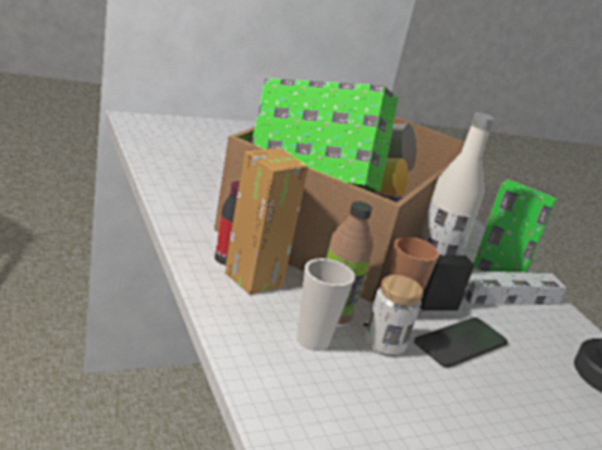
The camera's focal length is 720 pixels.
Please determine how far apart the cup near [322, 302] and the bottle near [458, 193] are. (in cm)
Straight line: 30.5 centimetres.

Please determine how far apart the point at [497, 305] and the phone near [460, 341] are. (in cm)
Straight line: 16.8 centimetres.

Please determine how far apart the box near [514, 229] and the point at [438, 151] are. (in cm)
Straight line: 25.1 centimetres.

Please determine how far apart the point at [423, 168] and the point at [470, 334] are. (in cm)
Straight line: 45.1 centimetres.

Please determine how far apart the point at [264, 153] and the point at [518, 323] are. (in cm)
Straight line: 49.8 centimetres.

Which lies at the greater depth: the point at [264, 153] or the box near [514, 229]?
The box near [514, 229] is the farther one.

